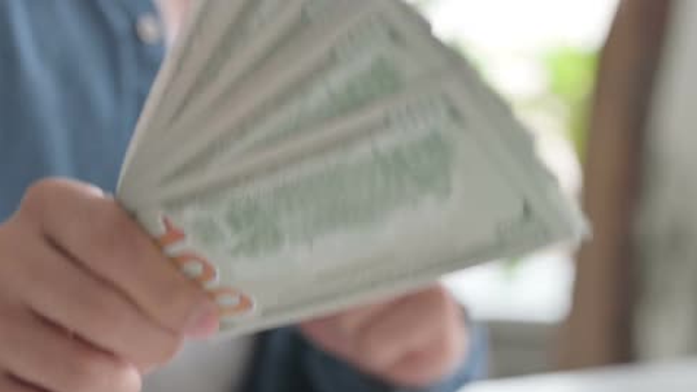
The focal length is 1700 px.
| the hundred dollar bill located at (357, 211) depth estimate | 517mm |
